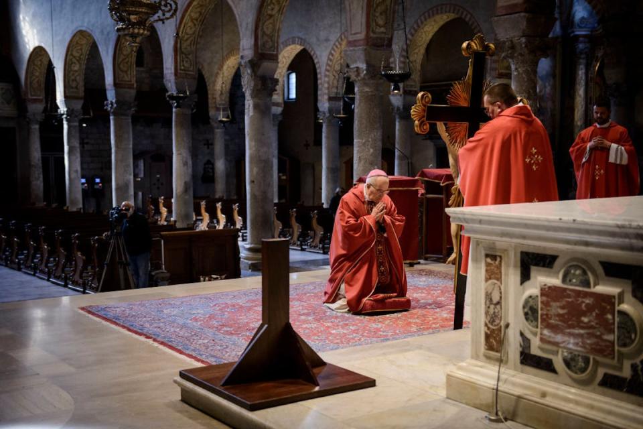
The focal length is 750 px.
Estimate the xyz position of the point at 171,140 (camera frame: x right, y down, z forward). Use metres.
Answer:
(-5.67, -2.79, 28.30)

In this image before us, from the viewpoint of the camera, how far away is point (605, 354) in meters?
3.01

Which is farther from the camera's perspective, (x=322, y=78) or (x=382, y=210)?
(x=322, y=78)

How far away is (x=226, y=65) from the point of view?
2384 cm

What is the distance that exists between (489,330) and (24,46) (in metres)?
25.0

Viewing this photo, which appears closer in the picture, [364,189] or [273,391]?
[273,391]

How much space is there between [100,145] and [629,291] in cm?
2612

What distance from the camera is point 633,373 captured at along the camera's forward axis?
9.62 ft

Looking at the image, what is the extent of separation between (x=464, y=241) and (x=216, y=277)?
20.5 ft

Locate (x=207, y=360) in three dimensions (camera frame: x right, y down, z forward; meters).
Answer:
(-0.81, 1.03, 5.33)

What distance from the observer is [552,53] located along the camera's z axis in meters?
13.3

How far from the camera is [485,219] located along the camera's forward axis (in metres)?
3.44

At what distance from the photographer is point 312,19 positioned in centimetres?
2000

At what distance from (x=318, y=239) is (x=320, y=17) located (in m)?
6.65

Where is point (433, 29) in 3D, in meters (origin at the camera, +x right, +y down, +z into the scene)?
(2.61, -4.29, 17.45)

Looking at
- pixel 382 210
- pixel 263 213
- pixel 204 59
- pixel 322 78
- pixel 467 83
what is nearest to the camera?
pixel 467 83

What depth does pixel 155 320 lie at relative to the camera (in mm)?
6707

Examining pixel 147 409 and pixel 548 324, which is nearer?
pixel 548 324

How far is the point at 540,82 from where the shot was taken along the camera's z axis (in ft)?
43.9

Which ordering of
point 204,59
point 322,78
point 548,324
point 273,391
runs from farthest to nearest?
point 204,59, point 322,78, point 273,391, point 548,324

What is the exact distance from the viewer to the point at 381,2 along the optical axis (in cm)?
1173

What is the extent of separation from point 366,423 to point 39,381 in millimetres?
2431

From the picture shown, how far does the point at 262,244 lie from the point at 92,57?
82.0 feet
